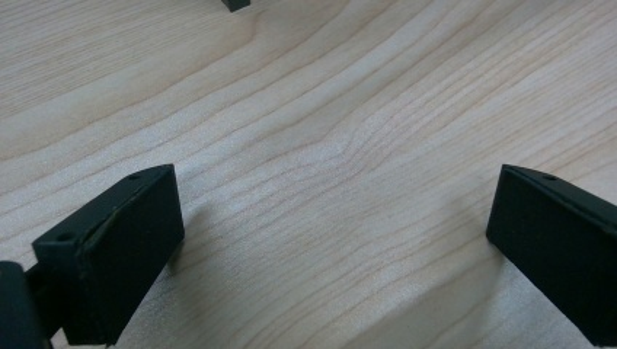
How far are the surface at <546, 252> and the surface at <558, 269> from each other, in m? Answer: 0.004 metres
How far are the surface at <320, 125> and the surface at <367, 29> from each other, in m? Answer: 0.066 metres
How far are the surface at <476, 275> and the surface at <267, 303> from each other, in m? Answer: 0.081 metres
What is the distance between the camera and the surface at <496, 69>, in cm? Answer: 16.1 centimetres
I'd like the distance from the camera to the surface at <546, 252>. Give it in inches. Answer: 2.9 inches
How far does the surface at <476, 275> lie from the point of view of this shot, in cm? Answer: 12.1 centimetres
